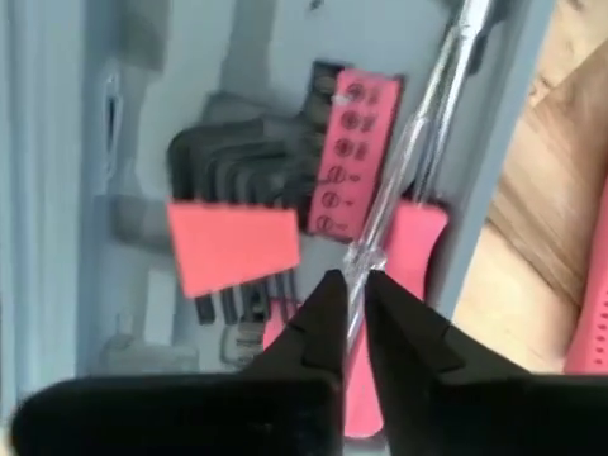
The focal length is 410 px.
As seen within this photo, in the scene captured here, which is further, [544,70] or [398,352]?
[544,70]

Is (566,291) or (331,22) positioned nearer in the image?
(331,22)

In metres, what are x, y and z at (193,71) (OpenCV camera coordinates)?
(-0.033, -0.047, 0.125)

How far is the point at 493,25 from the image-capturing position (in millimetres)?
119

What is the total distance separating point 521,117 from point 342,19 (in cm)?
6.8

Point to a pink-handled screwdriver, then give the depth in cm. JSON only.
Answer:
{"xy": [414, 238], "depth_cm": 12.6}

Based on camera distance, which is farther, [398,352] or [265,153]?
[265,153]

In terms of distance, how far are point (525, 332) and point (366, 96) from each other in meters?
0.116

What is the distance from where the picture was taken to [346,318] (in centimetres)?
8.0

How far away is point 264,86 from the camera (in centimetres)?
12.7

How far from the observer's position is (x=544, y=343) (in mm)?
164

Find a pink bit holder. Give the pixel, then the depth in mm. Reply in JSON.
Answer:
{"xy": [348, 157], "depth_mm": 127}

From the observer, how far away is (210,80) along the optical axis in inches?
4.97

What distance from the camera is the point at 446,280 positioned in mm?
134

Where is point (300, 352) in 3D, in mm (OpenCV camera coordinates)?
(0, 20, 65)

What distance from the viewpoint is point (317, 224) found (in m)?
0.132

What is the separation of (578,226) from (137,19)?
165 millimetres

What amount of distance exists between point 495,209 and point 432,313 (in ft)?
0.269

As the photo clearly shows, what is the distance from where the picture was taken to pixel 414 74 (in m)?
0.125
